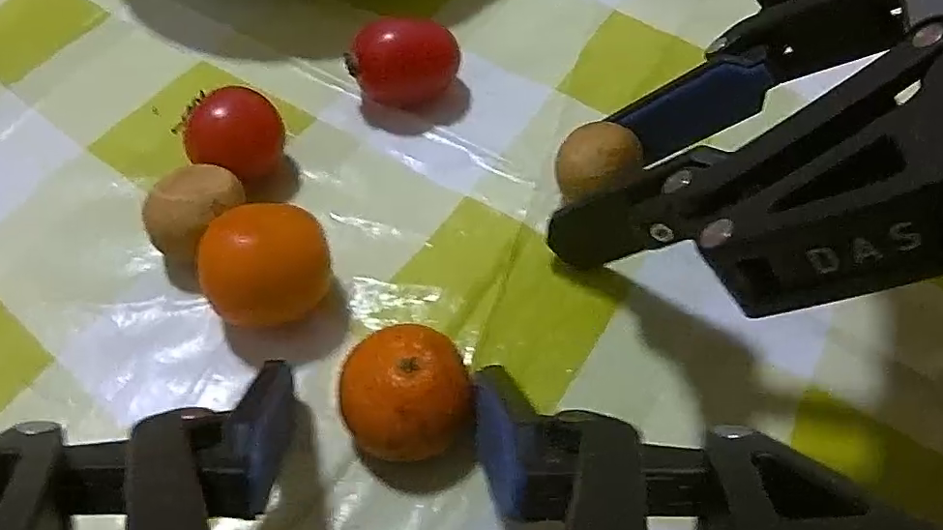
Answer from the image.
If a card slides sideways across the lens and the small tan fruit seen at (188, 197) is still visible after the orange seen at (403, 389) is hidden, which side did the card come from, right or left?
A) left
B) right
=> B
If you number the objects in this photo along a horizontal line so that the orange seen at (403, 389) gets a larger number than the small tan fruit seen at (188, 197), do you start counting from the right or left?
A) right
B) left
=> B
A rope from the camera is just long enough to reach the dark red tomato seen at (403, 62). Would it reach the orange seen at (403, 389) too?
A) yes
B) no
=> A
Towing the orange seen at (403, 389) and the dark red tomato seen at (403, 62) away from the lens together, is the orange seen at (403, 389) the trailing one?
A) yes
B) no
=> A
